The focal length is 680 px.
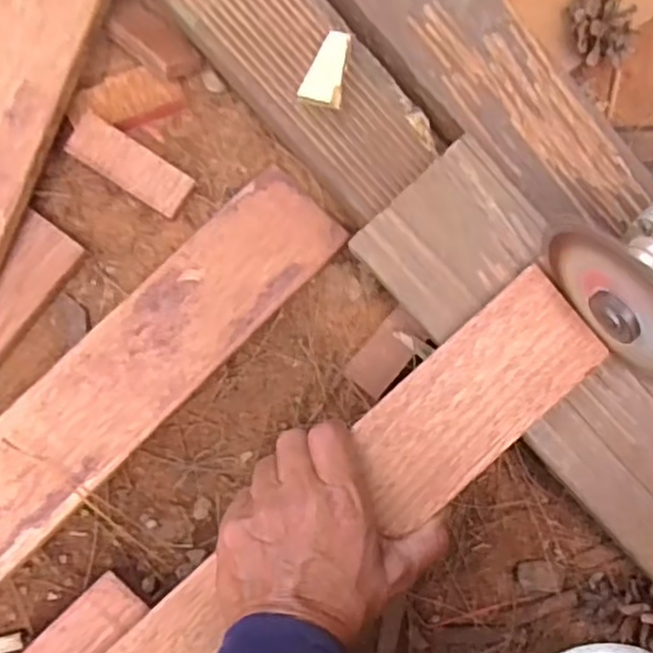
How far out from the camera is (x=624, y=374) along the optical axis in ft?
1.188

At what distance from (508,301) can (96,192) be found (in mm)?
262

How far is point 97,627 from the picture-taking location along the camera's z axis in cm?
38.9

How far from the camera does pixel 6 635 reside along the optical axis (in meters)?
0.434

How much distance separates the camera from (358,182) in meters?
0.413

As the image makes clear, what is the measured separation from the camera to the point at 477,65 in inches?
15.99

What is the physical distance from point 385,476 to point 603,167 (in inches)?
8.65

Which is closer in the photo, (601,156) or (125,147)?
(601,156)

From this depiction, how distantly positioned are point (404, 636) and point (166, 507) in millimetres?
171

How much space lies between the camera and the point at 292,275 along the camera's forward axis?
0.435 metres

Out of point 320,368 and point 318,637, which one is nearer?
point 318,637

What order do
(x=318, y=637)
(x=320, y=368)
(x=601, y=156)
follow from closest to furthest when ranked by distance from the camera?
(x=318, y=637), (x=601, y=156), (x=320, y=368)

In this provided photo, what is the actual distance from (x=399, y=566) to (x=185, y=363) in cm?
17.7

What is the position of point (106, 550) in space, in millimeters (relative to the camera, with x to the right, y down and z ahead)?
(-134, 142, 436)

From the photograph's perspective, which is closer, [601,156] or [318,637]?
[318,637]

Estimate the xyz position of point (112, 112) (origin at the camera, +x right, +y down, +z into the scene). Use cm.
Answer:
(-11.9, -12.0, 45.4)

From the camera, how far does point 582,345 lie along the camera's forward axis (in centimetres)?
35.7

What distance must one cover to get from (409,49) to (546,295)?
0.161 m

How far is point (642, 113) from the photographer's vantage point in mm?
450

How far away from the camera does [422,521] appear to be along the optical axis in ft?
1.168

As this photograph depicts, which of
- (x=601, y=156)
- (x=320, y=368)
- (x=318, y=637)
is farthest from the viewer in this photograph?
(x=320, y=368)

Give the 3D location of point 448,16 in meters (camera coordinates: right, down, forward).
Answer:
(0.073, -0.171, 0.411)

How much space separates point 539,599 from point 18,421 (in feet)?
1.079
